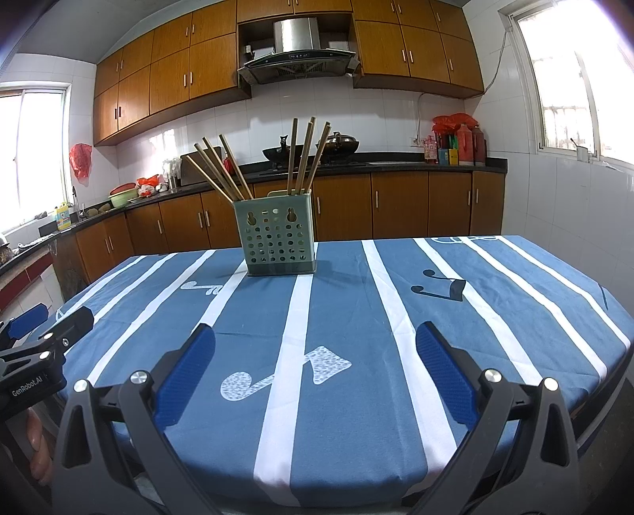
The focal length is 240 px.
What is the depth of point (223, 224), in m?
1.571
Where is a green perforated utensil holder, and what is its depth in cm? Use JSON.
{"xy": [276, 224], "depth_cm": 40.3}
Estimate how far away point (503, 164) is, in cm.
141.0
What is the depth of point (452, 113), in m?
1.754
